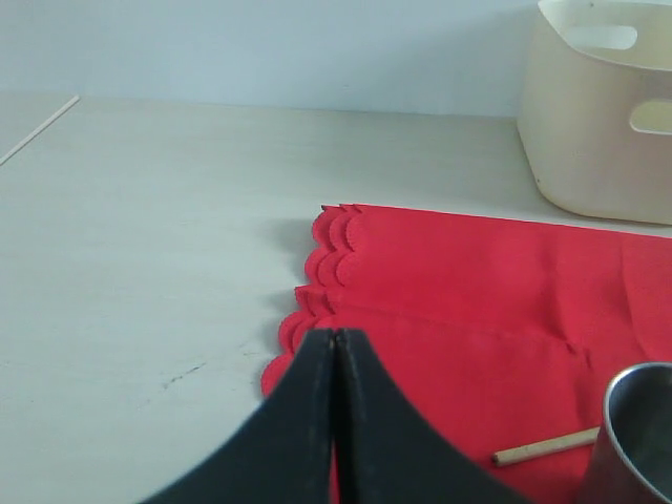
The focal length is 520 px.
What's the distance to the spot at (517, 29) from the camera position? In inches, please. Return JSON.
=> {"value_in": 25.4}
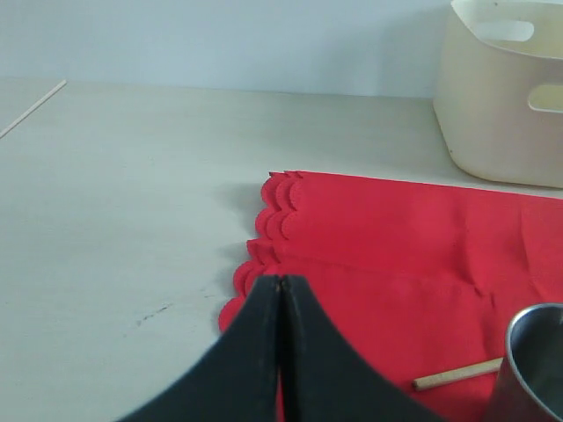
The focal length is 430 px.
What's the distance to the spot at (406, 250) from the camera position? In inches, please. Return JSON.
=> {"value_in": 14.6}
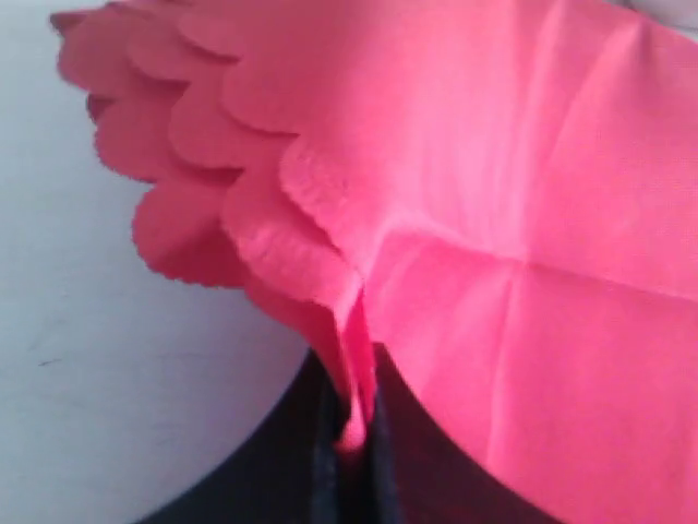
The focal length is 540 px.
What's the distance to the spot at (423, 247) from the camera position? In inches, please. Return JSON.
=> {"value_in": 10.3}
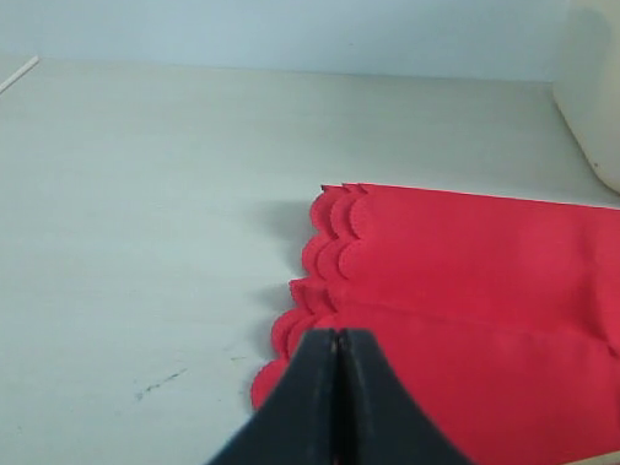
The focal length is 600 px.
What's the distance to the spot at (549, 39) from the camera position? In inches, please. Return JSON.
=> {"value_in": 24.2}
